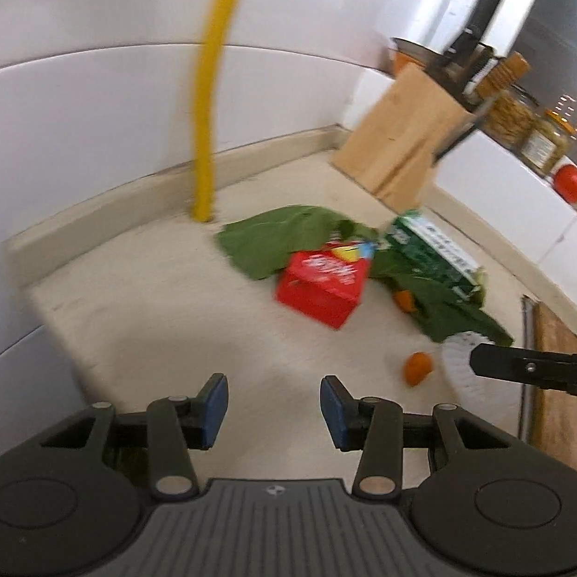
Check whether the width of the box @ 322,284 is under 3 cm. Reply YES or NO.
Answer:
NO.
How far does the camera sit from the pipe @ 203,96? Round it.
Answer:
26 cm.
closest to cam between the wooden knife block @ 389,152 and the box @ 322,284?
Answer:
The box.
